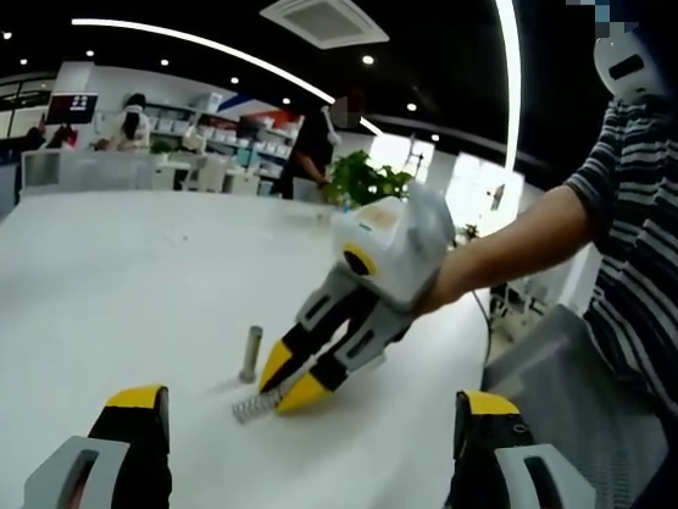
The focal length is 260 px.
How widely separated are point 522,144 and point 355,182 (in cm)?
406.1

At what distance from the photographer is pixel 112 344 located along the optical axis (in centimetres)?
16.8

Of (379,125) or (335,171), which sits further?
(379,125)

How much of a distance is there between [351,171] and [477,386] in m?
0.817

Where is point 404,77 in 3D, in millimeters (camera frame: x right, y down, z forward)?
(1054, -2733, 3223)

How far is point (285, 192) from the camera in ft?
5.451

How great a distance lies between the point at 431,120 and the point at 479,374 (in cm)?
493.8

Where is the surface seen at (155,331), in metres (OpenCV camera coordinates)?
(-0.195, 0.080, 0.216)

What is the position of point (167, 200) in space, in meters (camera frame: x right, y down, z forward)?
(-0.595, -0.201, 0.752)

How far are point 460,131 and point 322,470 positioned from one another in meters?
5.004

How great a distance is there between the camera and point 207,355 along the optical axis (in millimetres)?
218

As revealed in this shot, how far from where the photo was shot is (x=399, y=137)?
5.071 metres

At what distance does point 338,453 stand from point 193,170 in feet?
9.672

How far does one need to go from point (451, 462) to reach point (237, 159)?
428.4cm

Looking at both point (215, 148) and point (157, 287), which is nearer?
point (157, 287)

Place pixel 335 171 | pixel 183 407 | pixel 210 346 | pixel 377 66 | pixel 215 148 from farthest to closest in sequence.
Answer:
pixel 215 148, pixel 377 66, pixel 335 171, pixel 210 346, pixel 183 407

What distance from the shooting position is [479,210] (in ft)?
13.981

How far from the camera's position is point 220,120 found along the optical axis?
415.7 cm

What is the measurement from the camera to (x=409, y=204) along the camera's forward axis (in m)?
0.161

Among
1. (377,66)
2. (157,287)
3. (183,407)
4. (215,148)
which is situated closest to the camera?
(183,407)

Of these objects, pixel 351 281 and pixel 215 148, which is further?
pixel 215 148

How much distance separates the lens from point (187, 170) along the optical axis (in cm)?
236.9

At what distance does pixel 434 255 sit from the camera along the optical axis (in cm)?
15.3
